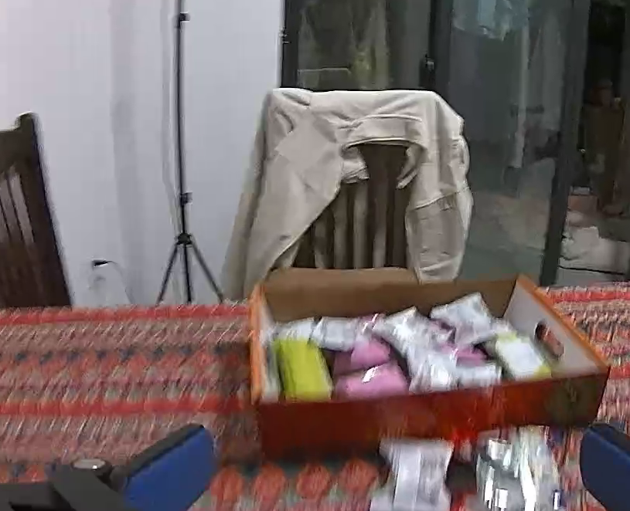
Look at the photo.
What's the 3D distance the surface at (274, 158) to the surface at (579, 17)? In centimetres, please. Just about 146.4 cm.
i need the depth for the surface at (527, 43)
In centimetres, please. It's 217.3 cm away.
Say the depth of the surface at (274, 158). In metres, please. Its depth is about 1.346 m.
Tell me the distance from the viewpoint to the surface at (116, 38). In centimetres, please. That's 178.6 cm.
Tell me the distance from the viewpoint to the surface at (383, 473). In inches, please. Depth: 18.0 in.
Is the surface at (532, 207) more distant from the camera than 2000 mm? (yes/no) Yes
